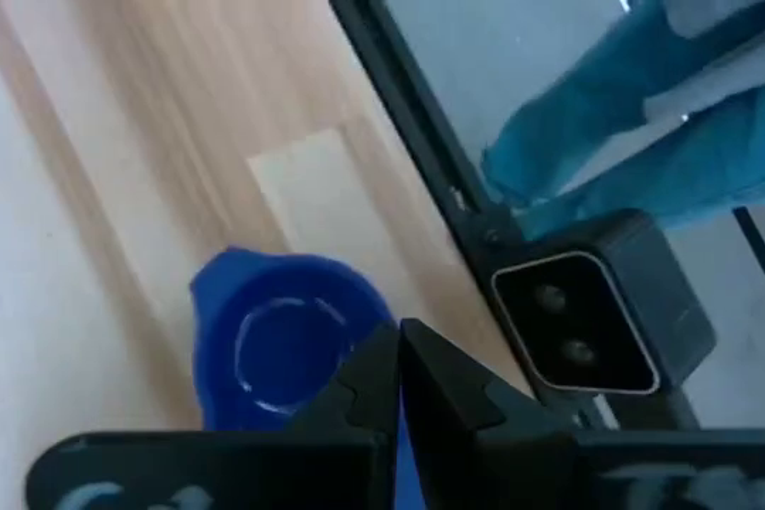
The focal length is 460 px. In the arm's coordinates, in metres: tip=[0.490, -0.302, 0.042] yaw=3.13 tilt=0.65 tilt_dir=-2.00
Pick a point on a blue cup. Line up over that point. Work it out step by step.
Blue cup: at (289, 309)
Where the gripper would land: (353, 347)
Gap right in the image ≈ -0.021 m
Gap up in the image ≈ 0.010 m
Image right, in the arm's axes = (cos(yaw), sin(yaw)) = (cos(3.13), sin(3.13)) = (-1.000, 0.012)
Image up, in the arm's axes = (-sin(yaw), cos(yaw)) = (-0.012, -1.000)
Move = gap right · image right + gap up · image up = -0.021 · (-1.000, 0.012) + 0.010 · (-0.012, -1.000) = (0.021, -0.010) m
New position = tip + move = (0.490, -0.302) + (0.021, -0.010) = (0.511, -0.312) m
Length of the move = √(0.021² + (-0.010)²) = 0.023 m
Lined up to begin with (within 0.02 m)? 0.023 ≥ 0.02, so no
